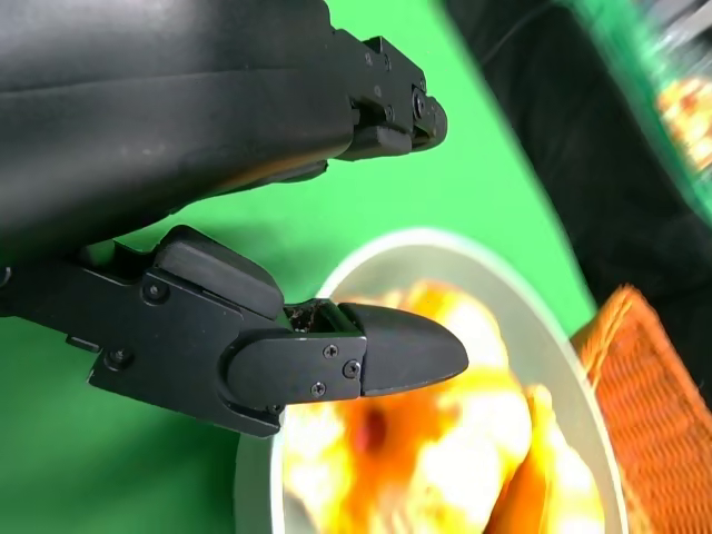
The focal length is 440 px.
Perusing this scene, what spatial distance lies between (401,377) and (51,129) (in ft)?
0.233

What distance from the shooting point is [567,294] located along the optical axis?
0.489 meters

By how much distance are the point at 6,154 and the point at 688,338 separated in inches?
36.45

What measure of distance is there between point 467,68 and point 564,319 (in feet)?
1.089

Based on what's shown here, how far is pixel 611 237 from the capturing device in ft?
2.535

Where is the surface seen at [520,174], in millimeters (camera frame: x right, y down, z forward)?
(191, -116, 532)

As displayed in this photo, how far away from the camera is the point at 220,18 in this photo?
57 millimetres

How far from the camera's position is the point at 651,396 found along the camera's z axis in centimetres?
38.2

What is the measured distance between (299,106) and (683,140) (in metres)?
0.878

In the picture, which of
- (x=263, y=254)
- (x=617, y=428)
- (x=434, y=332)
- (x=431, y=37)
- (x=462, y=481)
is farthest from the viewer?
(x=431, y=37)

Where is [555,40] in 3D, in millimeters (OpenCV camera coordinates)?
(332, -395, 745)

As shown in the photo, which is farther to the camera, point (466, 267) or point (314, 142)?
point (466, 267)

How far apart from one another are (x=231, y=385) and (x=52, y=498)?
5.88 inches

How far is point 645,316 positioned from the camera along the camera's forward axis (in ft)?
1.224

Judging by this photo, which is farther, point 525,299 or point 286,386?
point 525,299

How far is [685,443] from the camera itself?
1.237 ft

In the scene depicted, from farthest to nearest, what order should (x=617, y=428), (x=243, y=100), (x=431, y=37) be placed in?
(x=431, y=37) > (x=617, y=428) > (x=243, y=100)

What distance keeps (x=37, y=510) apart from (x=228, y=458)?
0.074 meters

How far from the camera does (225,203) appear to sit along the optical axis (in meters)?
0.265

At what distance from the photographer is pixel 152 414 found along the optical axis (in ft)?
0.647

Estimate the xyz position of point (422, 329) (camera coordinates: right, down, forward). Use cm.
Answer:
(1.3, 1.3, 9.4)

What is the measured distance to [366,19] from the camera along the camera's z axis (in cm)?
44.3

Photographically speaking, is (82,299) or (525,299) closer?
(82,299)
